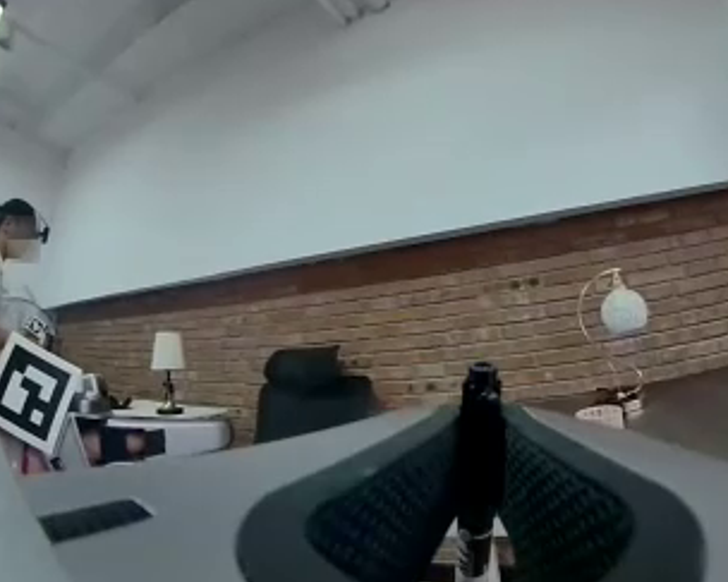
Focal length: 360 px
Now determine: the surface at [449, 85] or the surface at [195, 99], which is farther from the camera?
surface at [195, 99]
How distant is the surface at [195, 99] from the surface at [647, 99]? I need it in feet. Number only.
9.2
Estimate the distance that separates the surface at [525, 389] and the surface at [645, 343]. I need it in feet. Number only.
1.6
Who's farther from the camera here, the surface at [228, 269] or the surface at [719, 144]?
surface at [228, 269]
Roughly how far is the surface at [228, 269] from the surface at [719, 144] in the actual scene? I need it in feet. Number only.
7.4
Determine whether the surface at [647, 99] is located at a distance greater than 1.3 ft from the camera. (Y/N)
Y.
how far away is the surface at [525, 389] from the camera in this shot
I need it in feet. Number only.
4.1
